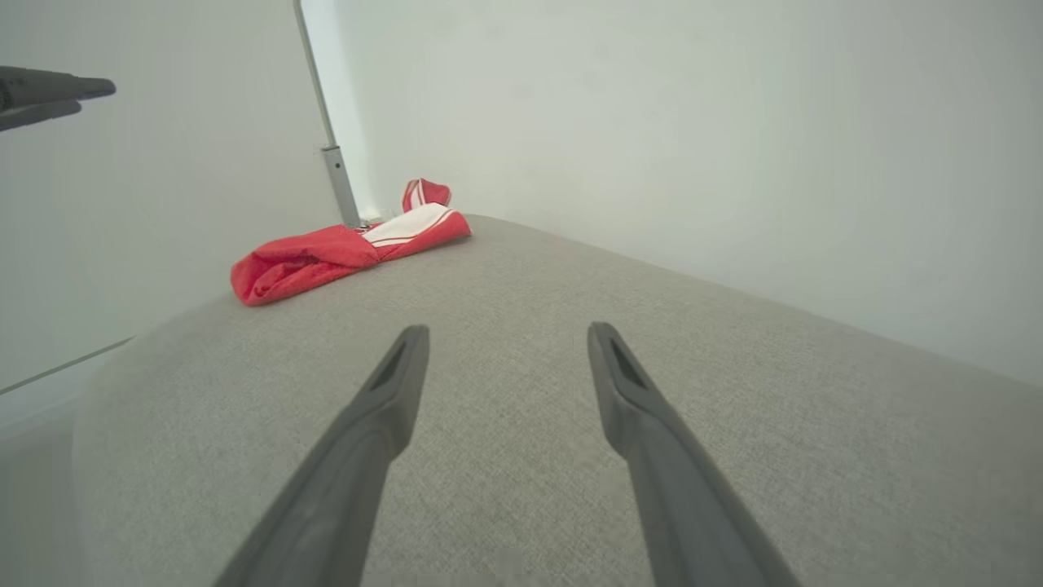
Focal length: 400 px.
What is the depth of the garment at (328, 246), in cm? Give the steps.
Actual size ≈ 24.9 cm
Edge pixels: (231, 279), (447, 206)
Size in the image = sqrt((447 - 231)^2 + (279 - 206)^2) = 228 px
Depth = focal length * actual size / size in the image = 400 * 24.9 / 228 = 43.7 cm
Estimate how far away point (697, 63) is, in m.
0.468
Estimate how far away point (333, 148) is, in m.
1.040
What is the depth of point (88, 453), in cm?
26.8
